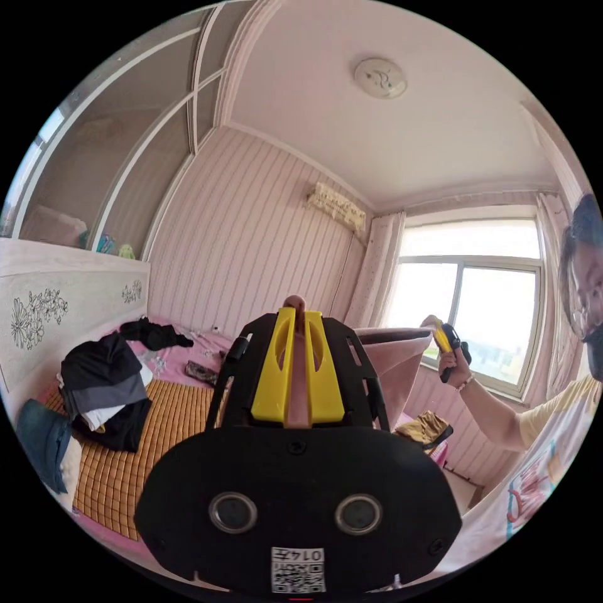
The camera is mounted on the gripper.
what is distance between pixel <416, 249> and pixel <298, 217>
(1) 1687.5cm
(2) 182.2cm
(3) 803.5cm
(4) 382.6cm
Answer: (2) 182.2cm
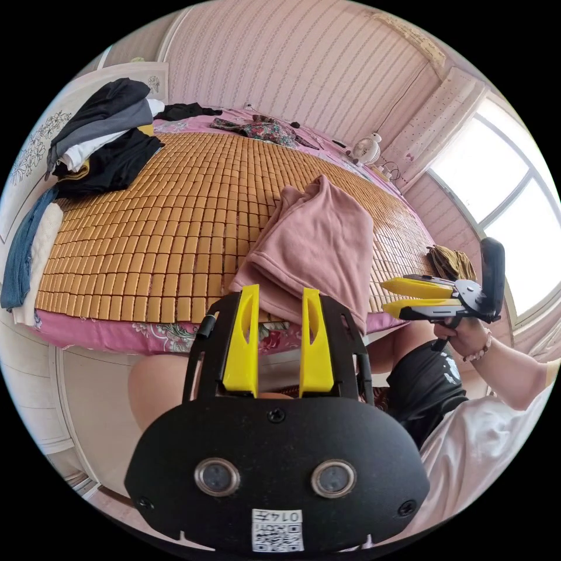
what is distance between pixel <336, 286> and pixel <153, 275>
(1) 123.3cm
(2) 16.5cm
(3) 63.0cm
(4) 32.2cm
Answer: (4) 32.2cm
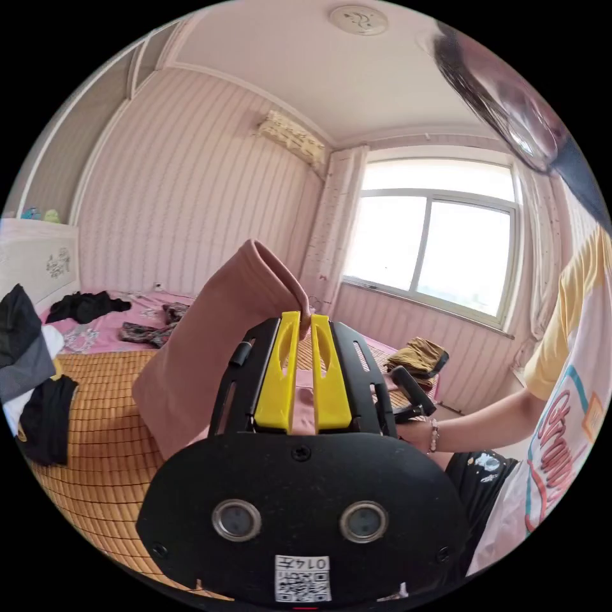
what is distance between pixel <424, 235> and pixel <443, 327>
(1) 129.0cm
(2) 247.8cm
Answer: (1) 129.0cm
